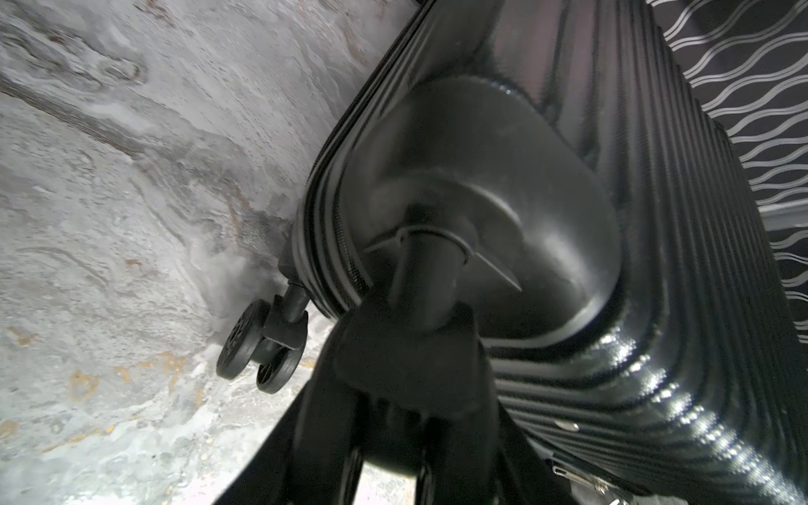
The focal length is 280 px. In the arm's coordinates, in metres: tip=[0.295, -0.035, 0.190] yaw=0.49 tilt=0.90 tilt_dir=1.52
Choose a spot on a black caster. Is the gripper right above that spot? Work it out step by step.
Black caster: at (267, 335)
Where the gripper would land: (400, 402)
Gap right in the image ~ -0.023 m
Gap up in the image ~ 0.017 m
Image right, in the arm's axes = (cos(yaw), sin(yaw)) = (cos(0.49), sin(0.49)) = (0.882, 0.471)
Image up, in the arm's axes = (-sin(yaw), cos(yaw)) = (-0.471, 0.882)
Move = gap right * image right + gap up * image up = -0.023 * (0.882, 0.471) + 0.017 * (-0.471, 0.882) = (-0.028, 0.004) m
Target = tip + move = (0.295, -0.035) + (-0.028, 0.004) = (0.267, -0.031) m
Distance to move = sqrt((-0.028)**2 + 0.004**2) = 0.028 m
Lined up (within 0.02 m)? 0.028 >= 0.02, so no
